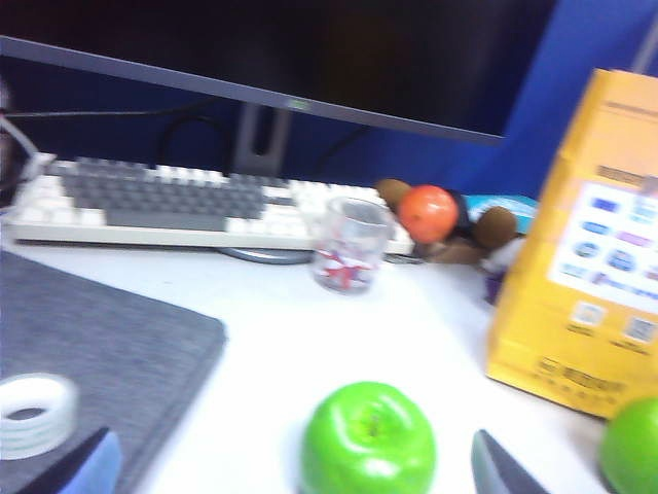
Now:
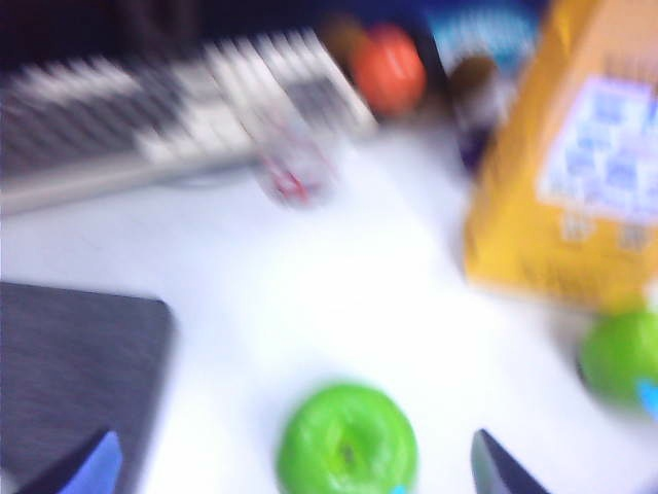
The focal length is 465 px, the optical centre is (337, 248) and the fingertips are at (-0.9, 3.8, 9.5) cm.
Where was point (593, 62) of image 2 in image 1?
[590, 165]
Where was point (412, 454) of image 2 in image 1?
[430, 442]
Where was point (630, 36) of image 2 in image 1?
[616, 147]
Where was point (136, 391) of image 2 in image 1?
[183, 368]
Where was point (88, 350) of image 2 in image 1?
[153, 333]
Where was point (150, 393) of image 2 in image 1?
[195, 374]
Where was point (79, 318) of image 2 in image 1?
[150, 311]
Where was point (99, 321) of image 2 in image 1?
[166, 316]
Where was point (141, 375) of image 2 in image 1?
[191, 358]
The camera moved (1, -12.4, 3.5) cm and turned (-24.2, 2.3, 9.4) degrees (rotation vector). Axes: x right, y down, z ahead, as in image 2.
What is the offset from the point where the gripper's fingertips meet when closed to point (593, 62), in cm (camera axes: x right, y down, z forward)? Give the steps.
Match in image 1: (590, 165)
Lens distortion: small
Corrected for the turn = (590, 165) rotated by (24.2, -2.3, -9.4) degrees = (579, -115)
Disparity in y = -115 - 62 = -177 px
Pixels from centre = -115 - 248 = -363 px
Depth = (focal length * move down - pixels from centre * move ahead) / disparity = (465 * (-12.4) - (-363) * 3.5) / (-177) = (-5766 - (-1270.5)) / (-177) = -4495.5 / (-177) = 25.4 cm
Right of the camera = (x - centre x) * depth / focal length = (593 - 337) * 25.4 / 465 = 14.0 cm
Down from the camera = (y - centre y) * depth / focal length = (62 - 248) * 25.4 / 465 = -10.2 cm
From the fingertips = (right, down, depth) - fingertips = (14.0, -10.2, 25.4) - (-0.9, 3.8, 9.5) = (14.9, -14.0, 15.9) cm
Would closing now pinch that exact spot? no
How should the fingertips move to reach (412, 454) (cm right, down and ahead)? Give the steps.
Match in image 1: (430, 442)
Lens distortion: small
Corrected for the turn = (430, 442) rotated by (24.2, -2.3, -9.4) degrees = (417, 221)
Disparity in y = 221 - 454 = -233 px
Pixels from centre = 221 - 248 = -27 px
Depth = (focal length * move down - pixels from centre * move ahead) / disparity = (465 * (-12.4) - (-27) * 3.5) / (-233) = (-5766 - (-94.5)) / (-233) = -5671.5 / (-233) = 24.3 cm
Right of the camera = (x - centre x) * depth / focal length = (412 - 337) * 24.3 / 465 = 3.9 cm
Down from the camera = (y - centre y) * depth / focal length = (454 - 248) * 24.3 / 465 = 10.8 cm
From the fingertips = (right, down, depth) - fingertips = (3.9, 10.8, 24.3) - (-0.9, 3.8, 9.5) = (4.8, 7.0, 14.8) cm
Would closing now pinch that exact spot? no
